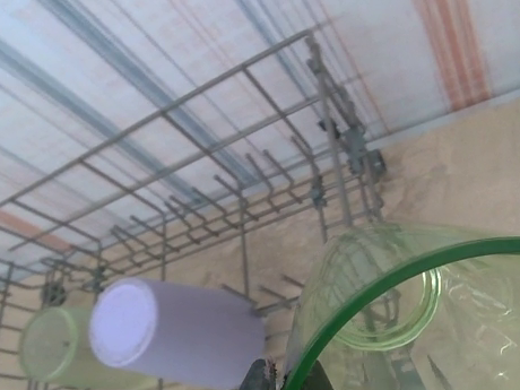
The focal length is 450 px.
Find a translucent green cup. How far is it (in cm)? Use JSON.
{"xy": [54, 353], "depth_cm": 34.9}
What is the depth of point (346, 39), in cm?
38.6
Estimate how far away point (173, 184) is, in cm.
56.6
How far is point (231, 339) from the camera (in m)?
0.350
